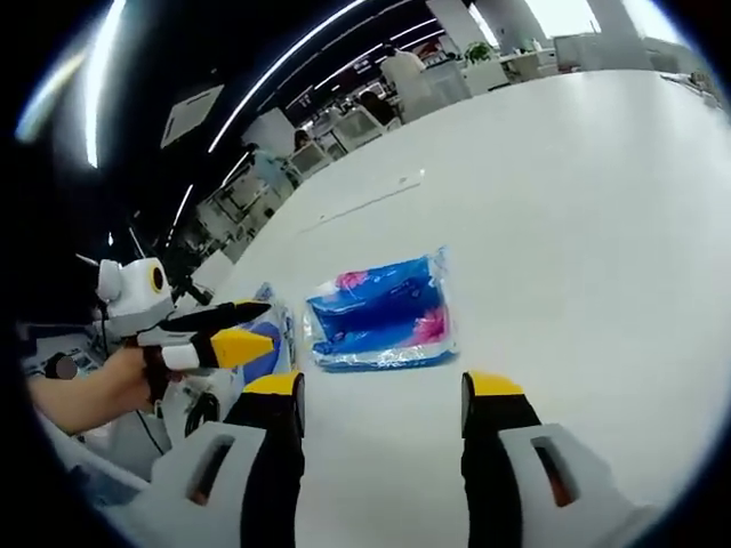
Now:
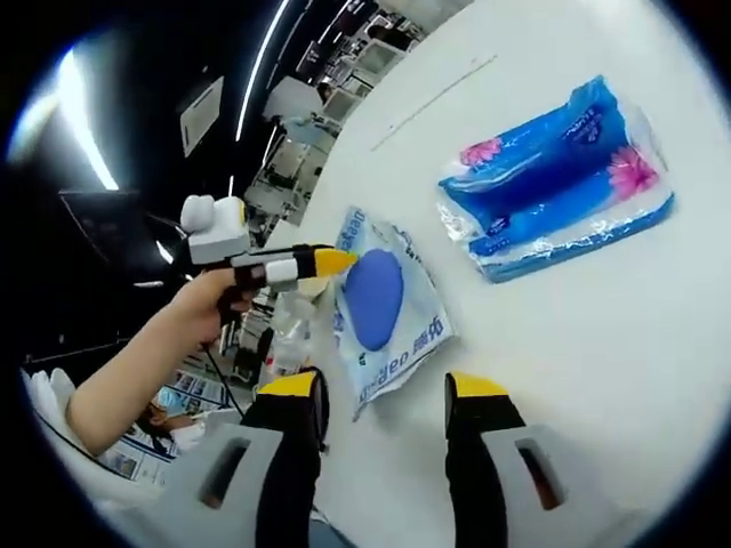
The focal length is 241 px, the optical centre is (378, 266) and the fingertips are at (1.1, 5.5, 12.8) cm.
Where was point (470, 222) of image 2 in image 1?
[319, 330]
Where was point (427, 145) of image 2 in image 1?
[332, 252]
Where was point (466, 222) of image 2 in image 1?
[317, 329]
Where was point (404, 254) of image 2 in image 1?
[283, 334]
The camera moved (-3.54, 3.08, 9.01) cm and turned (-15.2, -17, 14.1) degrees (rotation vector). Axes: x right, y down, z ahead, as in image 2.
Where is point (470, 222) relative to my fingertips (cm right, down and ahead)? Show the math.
Same point in image 1: (319, 330)
Lens distortion: too large to triangulate
Estimated depth ≈ 13.7 cm
Right of the camera ≈ 5.6 cm
Down from the camera ≈ -2.7 cm
From the fingertips = (right, down, depth) - fingertips = (5.6, -2.7, 13.7) - (1.1, 5.5, 12.8) = (4.5, -8.2, 0.9) cm
If I closed now, would that point be between the fingertips? no
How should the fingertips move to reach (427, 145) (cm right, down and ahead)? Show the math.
Same point in image 1: (332, 252)
Lens distortion: too large to triangulate
Estimated depth ≈ 25.3 cm
Right of the camera ≈ 5.8 cm
Down from the camera ≈ -14.2 cm
From the fingertips = (right, down, depth) - fingertips = (5.8, -14.2, 25.3) - (1.1, 5.5, 12.8) = (4.7, -19.7, 12.5) cm
If I closed now, would that point be between the fingertips? no
